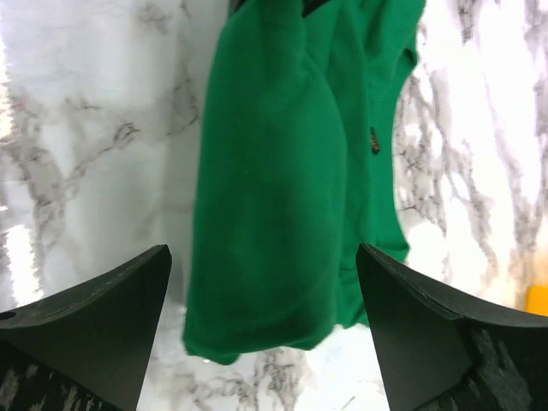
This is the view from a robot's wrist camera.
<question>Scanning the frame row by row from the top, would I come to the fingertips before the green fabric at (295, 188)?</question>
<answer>No.</answer>
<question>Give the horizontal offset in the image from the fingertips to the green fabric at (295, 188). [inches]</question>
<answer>With respect to the gripper tips, the lateral displacement of the green fabric at (295, 188) is 0.6 inches right.</answer>
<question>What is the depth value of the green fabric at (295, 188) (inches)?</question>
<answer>The green fabric at (295, 188) is at a depth of 5.4 inches.</answer>
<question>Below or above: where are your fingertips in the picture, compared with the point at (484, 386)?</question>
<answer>The fingertips appear above the point at (484, 386) in the picture.</answer>
